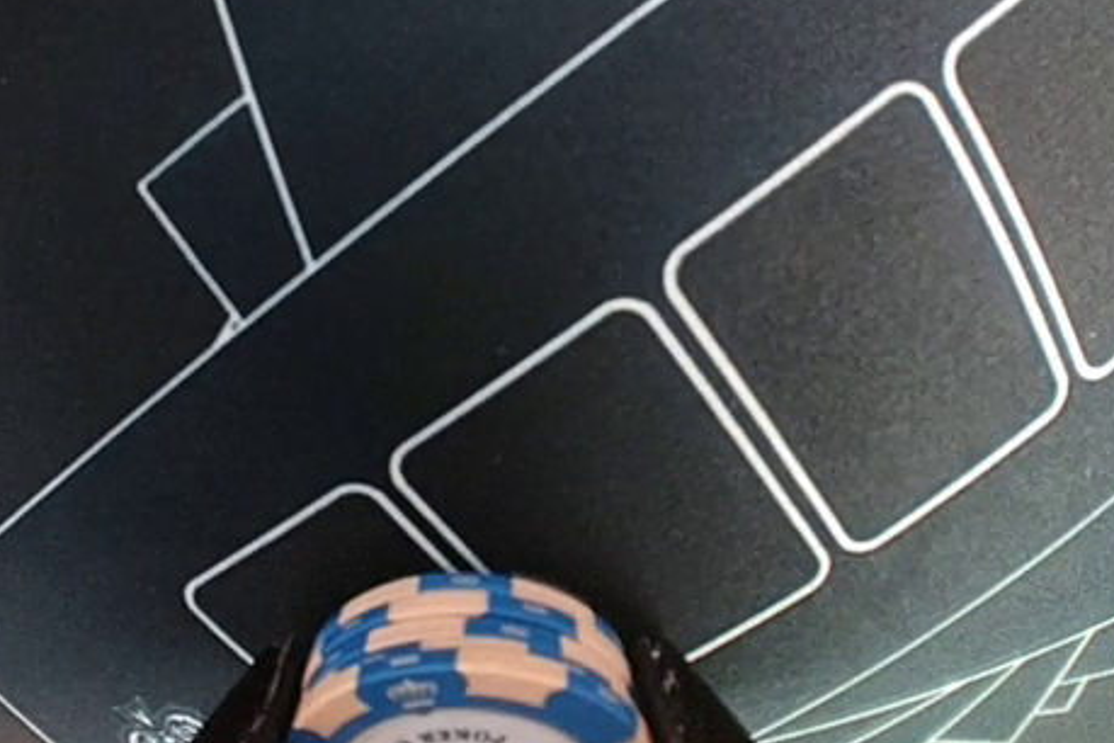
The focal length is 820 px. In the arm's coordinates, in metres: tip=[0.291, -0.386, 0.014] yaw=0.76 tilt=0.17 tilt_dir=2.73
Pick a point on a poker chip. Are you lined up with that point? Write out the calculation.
Poker chip: pixel (455, 702)
Going straight down, the gripper lands at: (470, 683)
Gap right in the picture: about 0.000 m
Gap up in the picture: about 0.016 m (as if seen from straight overhead; perspective puts the point's pixel below the landing spot)
Picture right, in the arm's axes = (cos(yaw), sin(yaw)) = (cos(0.76), sin(0.76)) = (0.725, 0.689)
Picture up, in the arm's axes = (-sin(yaw), cos(yaw)) = (-0.689, 0.725)
Move = gap right * picture right + gap up * picture up = 0.000 * (0.725, 0.689) + 0.016 * (-0.689, 0.725) = (-0.011, 0.012) m
Target = tip + move = (0.291, -0.386) + (-0.011, 0.012) = (0.280, -0.374) m
Length of the move = sqrt((-0.011)^2 + 0.012^2) = 0.016 m
Lined up (within 0.02 m)? 0.016 < 0.02, so yes
